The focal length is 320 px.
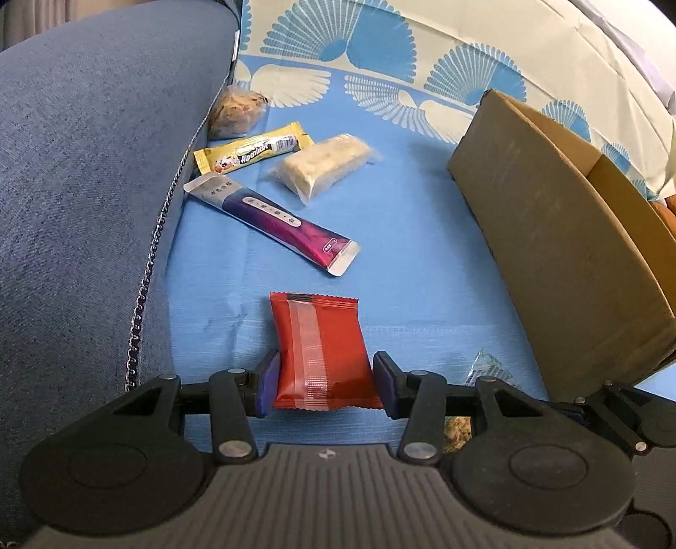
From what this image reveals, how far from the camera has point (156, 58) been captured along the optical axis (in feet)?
0.47

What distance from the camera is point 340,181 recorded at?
0.31 meters

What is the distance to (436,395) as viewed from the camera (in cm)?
8.7

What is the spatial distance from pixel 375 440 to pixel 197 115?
30.2cm

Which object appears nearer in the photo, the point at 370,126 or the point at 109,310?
the point at 109,310

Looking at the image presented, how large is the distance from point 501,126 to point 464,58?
13.14 inches

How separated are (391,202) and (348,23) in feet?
1.23

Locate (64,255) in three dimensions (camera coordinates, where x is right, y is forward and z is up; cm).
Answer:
(-9.0, 7.7, 0.9)

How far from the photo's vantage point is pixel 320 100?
1.450ft

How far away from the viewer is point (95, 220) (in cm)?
9.8

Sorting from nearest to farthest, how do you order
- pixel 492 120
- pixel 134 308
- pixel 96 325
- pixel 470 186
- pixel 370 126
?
pixel 96 325 → pixel 134 308 → pixel 492 120 → pixel 470 186 → pixel 370 126

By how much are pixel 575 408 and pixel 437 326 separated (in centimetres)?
12.1

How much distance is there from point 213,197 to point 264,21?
376 mm

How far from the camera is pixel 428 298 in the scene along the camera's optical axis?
0.24 metres

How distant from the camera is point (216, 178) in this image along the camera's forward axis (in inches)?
10.47

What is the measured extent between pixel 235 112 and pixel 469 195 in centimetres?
28.4

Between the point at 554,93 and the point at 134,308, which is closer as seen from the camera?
the point at 134,308

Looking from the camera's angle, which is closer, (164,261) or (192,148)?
(164,261)

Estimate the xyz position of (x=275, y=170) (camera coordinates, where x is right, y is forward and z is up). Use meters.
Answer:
(-0.050, 0.271, 0.101)

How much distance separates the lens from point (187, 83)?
0.19 metres

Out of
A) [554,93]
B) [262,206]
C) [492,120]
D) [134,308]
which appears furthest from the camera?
[554,93]

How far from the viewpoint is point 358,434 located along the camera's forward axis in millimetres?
166

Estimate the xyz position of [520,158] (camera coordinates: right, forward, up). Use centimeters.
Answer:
(18.9, 25.3, 12.2)
